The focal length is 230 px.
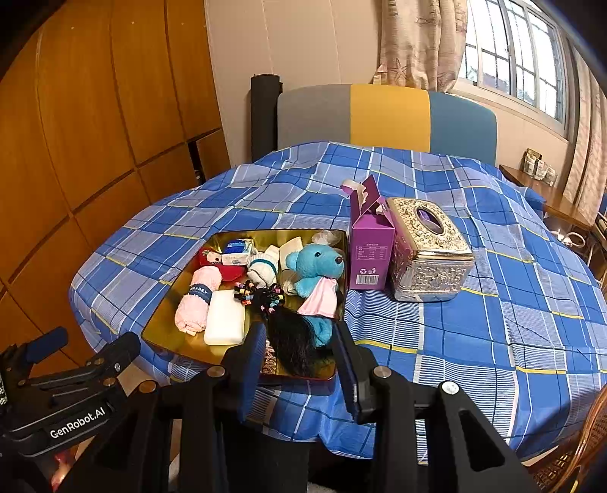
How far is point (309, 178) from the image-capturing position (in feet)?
2.40

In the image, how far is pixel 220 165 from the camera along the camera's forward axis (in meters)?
1.43

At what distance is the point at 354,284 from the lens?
0.37 metres

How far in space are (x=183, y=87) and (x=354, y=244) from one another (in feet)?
4.46

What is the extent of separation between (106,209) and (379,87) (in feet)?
4.45

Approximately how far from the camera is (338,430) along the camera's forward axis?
0.22 m

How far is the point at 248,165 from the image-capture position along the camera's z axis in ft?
2.87

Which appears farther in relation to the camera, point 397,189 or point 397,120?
point 397,120

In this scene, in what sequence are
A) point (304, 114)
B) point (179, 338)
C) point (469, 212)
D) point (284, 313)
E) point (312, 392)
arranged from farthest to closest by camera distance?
point (304, 114) > point (469, 212) > point (179, 338) > point (284, 313) > point (312, 392)

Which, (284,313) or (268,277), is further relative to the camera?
(268,277)

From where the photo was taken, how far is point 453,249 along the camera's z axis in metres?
0.28

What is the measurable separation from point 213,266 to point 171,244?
0.816 ft

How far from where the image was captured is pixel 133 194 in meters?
0.84

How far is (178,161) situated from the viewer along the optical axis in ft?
3.51

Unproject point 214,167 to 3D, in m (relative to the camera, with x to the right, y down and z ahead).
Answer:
(-0.550, -0.635, 1.361)

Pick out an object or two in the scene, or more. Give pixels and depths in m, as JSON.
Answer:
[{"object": "purple carton", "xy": [370, 246], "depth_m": 0.317}, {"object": "white sponge block", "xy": [224, 316], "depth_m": 0.336}, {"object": "gold tray", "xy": [167, 303], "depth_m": 0.341}, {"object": "blue teddy bear", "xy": [315, 269], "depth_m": 0.314}, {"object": "silver tissue box", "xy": [428, 250], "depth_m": 0.280}, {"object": "rolled pink towel", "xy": [197, 299], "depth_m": 0.344}]

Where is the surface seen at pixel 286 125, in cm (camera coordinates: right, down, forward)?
(-5.8, -71.7, 104.6)

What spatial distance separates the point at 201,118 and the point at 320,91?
0.74 m
